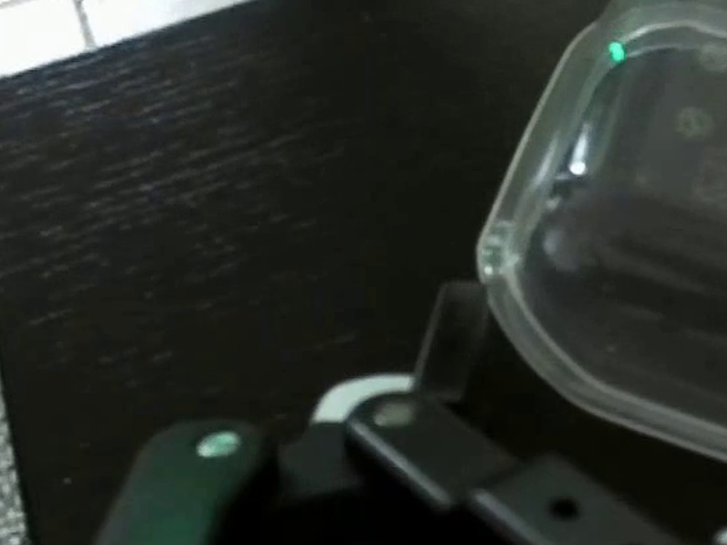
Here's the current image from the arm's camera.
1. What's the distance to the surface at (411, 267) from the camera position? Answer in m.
0.179 meters
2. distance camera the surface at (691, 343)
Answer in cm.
14.8 centimeters
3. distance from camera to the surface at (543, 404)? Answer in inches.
6.4 inches
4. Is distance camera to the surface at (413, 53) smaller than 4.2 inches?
No
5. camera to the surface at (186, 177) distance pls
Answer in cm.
19.4 centimeters
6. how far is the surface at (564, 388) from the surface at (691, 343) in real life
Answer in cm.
2.2 centimeters
